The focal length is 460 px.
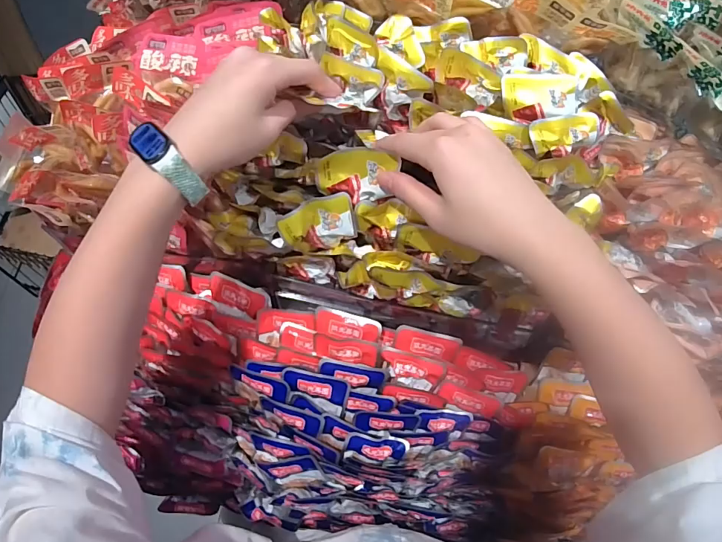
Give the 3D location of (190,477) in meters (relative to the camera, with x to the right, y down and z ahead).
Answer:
(-0.191, 0.223, 0.443)

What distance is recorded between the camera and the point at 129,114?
0.350m

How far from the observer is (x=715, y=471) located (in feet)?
0.719

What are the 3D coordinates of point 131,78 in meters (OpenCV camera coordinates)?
(-0.219, -0.191, 0.373)

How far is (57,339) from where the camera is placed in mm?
262

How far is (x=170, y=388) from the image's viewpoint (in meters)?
0.468

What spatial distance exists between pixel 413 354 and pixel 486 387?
0.305 feet

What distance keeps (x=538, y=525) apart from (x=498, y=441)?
117 millimetres

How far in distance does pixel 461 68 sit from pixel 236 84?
22.0 centimetres

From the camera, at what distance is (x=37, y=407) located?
9.50 inches

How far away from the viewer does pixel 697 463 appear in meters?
0.227

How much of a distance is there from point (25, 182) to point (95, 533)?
0.357 metres

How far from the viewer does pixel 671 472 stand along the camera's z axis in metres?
0.237

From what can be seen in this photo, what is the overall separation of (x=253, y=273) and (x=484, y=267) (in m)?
0.236

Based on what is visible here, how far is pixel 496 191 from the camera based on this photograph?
0.918 ft

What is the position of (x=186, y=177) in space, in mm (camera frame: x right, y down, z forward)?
(-108, -61, 268)

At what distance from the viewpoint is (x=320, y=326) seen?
0.487m

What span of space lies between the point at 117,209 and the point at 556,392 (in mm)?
465
